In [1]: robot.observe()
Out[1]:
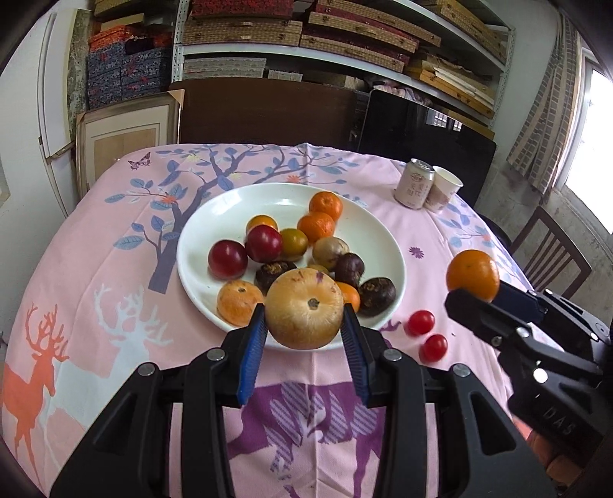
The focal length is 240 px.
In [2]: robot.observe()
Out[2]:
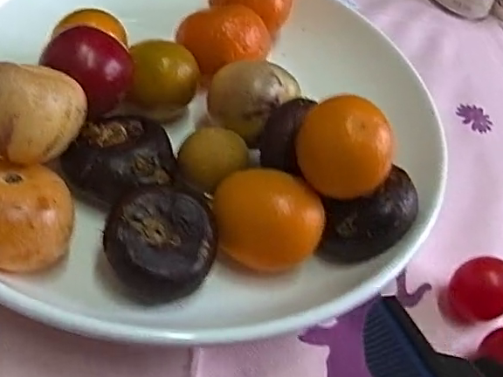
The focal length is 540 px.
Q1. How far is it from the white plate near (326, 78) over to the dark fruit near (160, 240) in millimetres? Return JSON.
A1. {"value_mm": 158}

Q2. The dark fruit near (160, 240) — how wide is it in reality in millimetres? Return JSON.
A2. {"value_mm": 37}

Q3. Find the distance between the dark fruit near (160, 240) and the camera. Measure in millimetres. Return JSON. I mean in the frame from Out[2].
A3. {"value_mm": 173}

